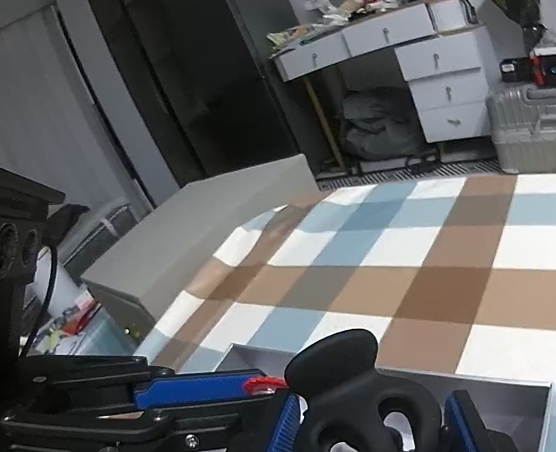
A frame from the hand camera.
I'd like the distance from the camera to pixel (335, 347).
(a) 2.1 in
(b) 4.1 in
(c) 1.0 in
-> (b) 4.1 in
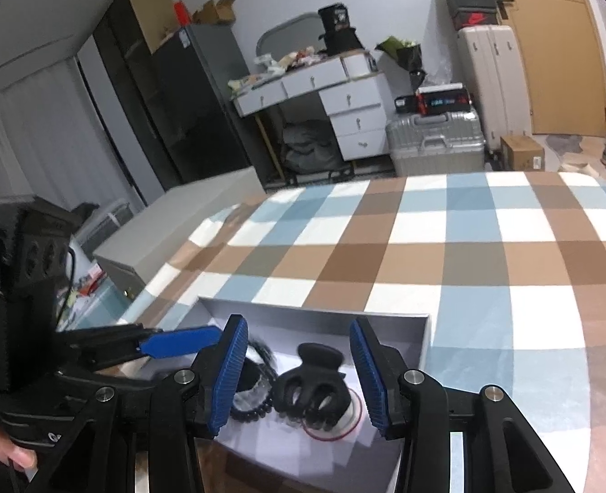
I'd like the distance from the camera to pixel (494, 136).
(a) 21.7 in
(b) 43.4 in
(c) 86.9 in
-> (b) 43.4 in
